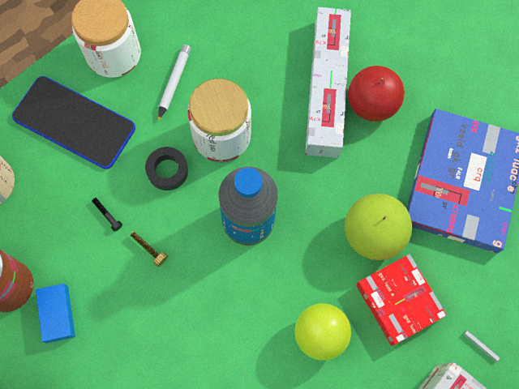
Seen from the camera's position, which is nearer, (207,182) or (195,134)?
(195,134)

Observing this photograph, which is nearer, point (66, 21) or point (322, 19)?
point (322, 19)

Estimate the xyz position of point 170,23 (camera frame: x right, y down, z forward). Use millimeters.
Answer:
(-126, -244, 971)

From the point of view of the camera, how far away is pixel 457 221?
2.840ft

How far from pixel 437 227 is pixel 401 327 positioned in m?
0.14

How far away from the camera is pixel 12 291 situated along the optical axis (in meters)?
0.79

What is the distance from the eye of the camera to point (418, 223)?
2.838ft

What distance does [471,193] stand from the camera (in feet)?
2.88

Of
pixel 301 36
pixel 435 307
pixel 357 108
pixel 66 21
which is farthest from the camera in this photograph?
pixel 66 21

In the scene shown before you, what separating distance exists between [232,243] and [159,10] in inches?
14.06

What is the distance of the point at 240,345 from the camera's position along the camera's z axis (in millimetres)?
841

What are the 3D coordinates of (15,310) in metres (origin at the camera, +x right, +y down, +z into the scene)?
(-0.304, 0.145, 0.849)

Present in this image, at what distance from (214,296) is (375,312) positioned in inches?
7.91

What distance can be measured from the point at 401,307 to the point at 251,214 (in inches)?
8.89

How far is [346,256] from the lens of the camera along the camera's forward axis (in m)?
0.88

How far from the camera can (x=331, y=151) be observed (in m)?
0.89

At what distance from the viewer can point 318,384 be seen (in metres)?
0.83
